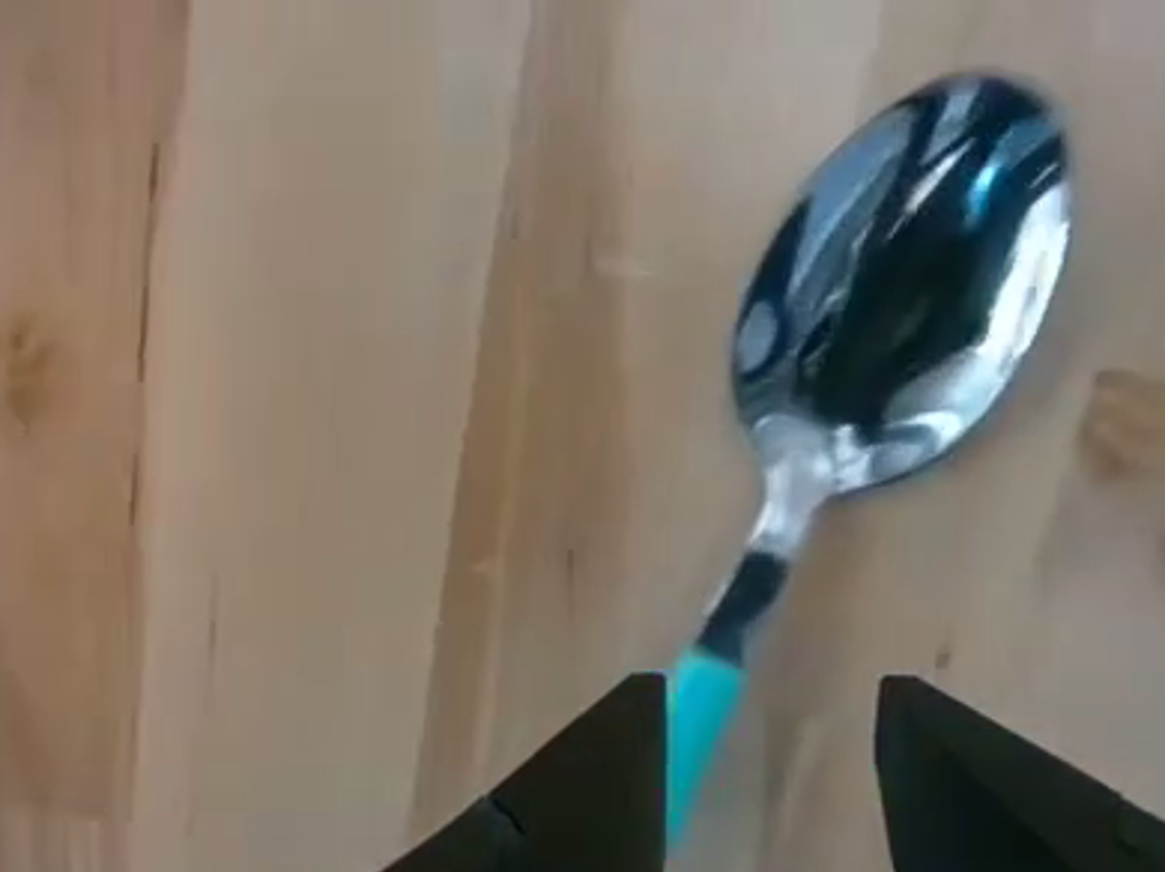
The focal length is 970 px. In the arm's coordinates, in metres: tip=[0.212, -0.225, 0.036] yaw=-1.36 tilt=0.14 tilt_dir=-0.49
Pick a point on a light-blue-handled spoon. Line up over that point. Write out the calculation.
Light-blue-handled spoon: at (906, 273)
Going straight down, the gripper lands at: (730, 610)
Gap right in the image ≈ 0.022 m
Gap up in the image ≈ 0.050 m
Image right, in the arm's axes = (cos(yaw), sin(yaw)) = (cos(-1.36), sin(-1.36)) = (0.209, -0.978)
Image up, in the arm's axes = (-sin(yaw), cos(yaw)) = (0.978, 0.209)
Move = gap right · image right + gap up · image up = 0.022 · (0.209, -0.978) + 0.050 · (0.978, 0.209) = (0.053, -0.011) m
Goal = tip + move = (0.212, -0.225) + (0.053, -0.011) = (0.265, -0.236) m
Length of the move = √(0.053² + (-0.011)²) = 0.054 m
Lined up before moving (within 0.02 m)? 0.054 ≥ 0.02, so no
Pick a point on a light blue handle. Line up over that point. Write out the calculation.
Light blue handle: at (700, 682)
Going straight down, the gripper lands at: (730, 610)
Gap right in the image ≈ -0.005 m
Gap up in the image ≈ -0.010 m
Image right, in the arm's axes = (cos(yaw), sin(yaw)) = (cos(-1.36), sin(-1.36)) = (0.209, -0.978)
Image up, in the arm's axes = (-sin(yaw), cos(yaw)) = (0.978, 0.209)
Move = gap right · image right + gap up · image up = -0.005 · (0.209, -0.978) + (-0.010) · (0.978, 0.209) = (-0.011, 0.003) m
Goal = tip + move = (0.212, -0.225) + (-0.011, 0.003) = (0.201, -0.222) m
Length of the move = √((-0.011)² + 0.003²) = 0.011 m
Lined up before moving (within 0.02 m)? 0.011 < 0.02, so yes
